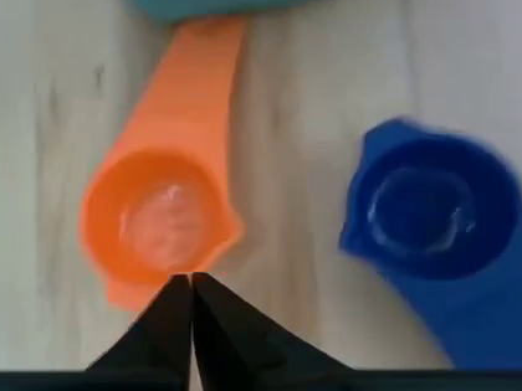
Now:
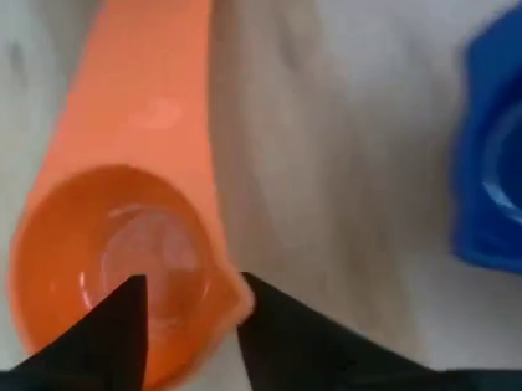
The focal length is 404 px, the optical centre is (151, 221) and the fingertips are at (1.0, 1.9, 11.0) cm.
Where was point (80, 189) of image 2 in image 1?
[138, 162]
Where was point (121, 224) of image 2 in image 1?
[157, 188]
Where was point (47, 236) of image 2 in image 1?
[111, 188]
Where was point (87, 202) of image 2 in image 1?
[140, 172]
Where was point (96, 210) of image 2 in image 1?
[144, 177]
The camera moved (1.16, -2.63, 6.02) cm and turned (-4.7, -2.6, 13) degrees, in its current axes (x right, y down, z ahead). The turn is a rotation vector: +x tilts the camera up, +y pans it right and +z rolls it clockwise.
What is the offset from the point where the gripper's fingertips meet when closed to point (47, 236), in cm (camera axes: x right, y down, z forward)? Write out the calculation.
Match in image 1: (111, 188)
Lens distortion: small
Corrected for the turn = (111, 188) rotated by (4.7, 2.6, -13) degrees = (119, 163)
Parallax in y = 163 - 236 = -73 px
Pixels from centre = 163 - 221 = -58 px
Depth = (focal length * move down - pixels from centre * move ahead) / parallax = (404 * (-2.63) - (-58) * 6.02) / (-73) = (-1062.52 - (-349.16)) / (-73) = -713.36 / (-73) = 9.8 cm
Right of the camera = (x - centre x) * depth / focal length = (47 - 151) * 9.8 / 404 = -2.5 cm
Down from the camera = (y - centre y) * depth / focal length = (236 - 221) * 9.8 / 404 = 0.4 cm
From the fingertips = (right, down, depth) - fingertips = (-2.5, 0.4, 9.8) - (1.0, 1.9, 11.0) = (-3.5, -1.5, -1.2) cm
Would the fingertips close on that exact spot? no
